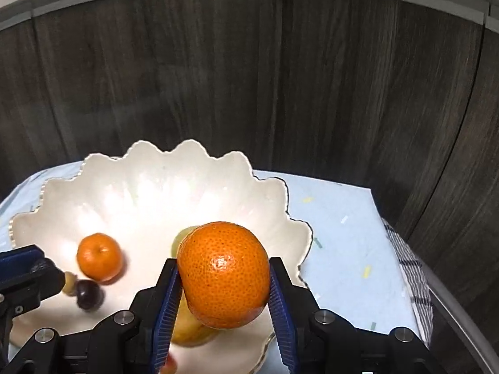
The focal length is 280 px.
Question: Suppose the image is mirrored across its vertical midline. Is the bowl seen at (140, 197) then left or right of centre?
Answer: right

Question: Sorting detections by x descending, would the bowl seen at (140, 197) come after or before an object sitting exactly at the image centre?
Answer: after

